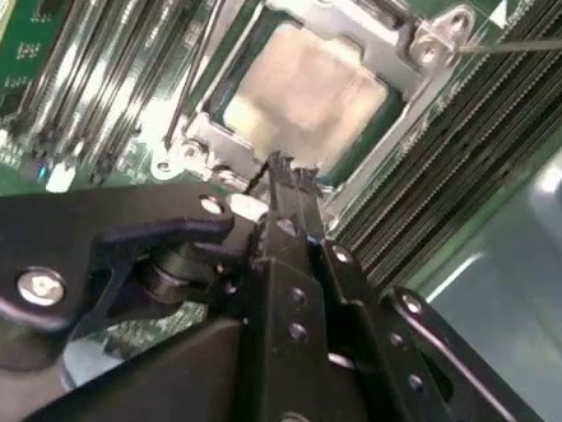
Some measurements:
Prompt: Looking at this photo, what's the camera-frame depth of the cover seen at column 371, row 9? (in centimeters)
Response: Close to 15.5 cm.

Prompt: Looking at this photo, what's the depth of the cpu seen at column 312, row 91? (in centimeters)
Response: Close to 16.4 cm.

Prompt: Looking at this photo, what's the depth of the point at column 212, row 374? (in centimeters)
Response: Close to 7.3 cm.

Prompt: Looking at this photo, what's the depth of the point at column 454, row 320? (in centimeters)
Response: Close to 19.8 cm.

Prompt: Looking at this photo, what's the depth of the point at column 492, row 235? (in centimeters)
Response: Close to 20.1 cm.

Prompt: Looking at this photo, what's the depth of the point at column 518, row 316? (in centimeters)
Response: Close to 17.4 cm.

